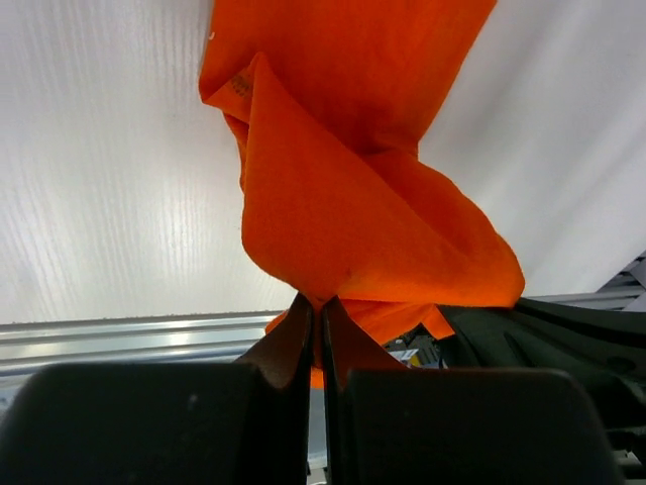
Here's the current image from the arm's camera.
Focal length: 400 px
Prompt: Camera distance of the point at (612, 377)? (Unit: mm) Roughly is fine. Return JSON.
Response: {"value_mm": 162}

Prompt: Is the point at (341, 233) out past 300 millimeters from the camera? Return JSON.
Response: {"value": false}

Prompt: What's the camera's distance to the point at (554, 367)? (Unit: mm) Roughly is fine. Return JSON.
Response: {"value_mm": 181}

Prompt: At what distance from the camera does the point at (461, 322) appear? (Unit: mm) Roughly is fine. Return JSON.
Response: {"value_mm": 203}

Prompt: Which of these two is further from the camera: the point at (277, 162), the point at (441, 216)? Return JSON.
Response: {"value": "point at (441, 216)"}

